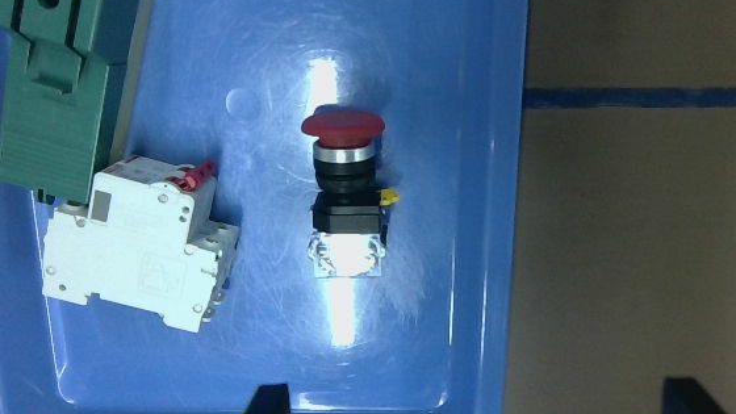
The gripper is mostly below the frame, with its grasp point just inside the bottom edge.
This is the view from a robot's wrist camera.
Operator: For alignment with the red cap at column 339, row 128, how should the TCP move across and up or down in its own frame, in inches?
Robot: left by 2.0 / up by 2.6
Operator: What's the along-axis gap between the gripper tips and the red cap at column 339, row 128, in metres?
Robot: 0.116
